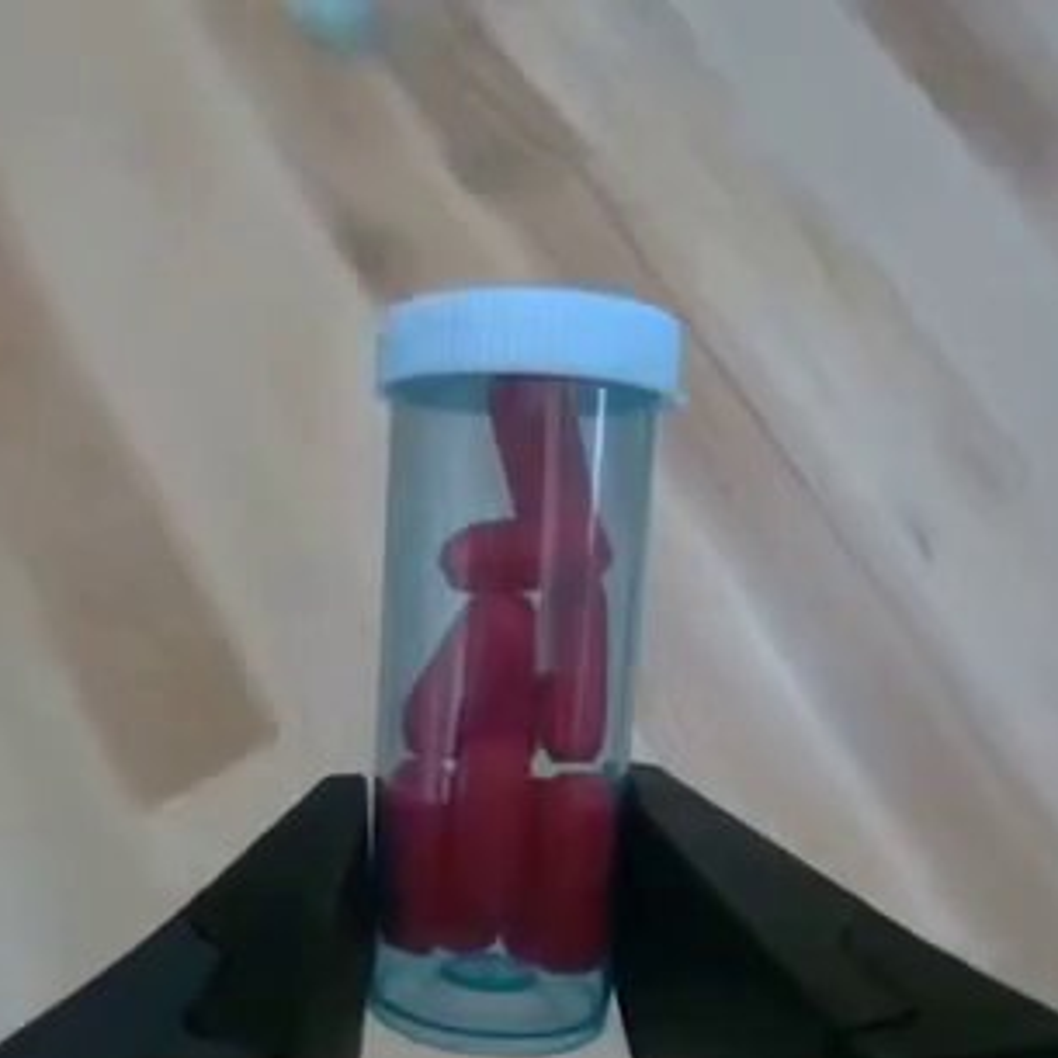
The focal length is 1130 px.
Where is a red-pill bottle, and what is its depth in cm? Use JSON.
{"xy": [532, 369], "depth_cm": 8.9}
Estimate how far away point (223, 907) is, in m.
0.076
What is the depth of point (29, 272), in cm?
37.0
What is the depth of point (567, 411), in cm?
9.1
